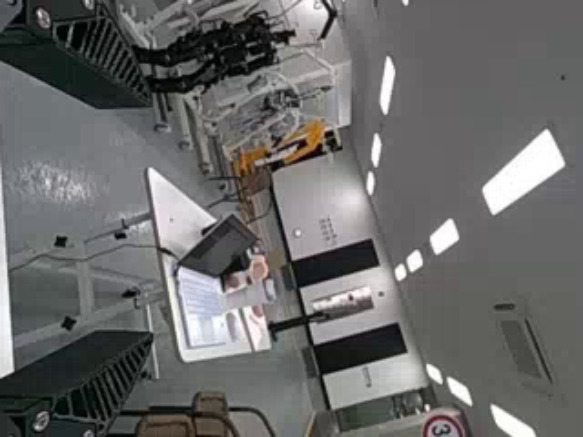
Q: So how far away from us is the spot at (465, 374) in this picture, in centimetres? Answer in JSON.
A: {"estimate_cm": 595.1}
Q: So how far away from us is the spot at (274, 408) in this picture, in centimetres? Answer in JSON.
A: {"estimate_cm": 497.9}
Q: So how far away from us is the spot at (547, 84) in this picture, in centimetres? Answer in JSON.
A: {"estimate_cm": 247.5}
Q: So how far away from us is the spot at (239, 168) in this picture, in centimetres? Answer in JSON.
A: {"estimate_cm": 670.6}
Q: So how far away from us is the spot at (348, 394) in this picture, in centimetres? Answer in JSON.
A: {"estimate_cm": 898.6}
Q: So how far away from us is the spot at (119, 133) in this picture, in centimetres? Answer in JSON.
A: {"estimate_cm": 282.4}
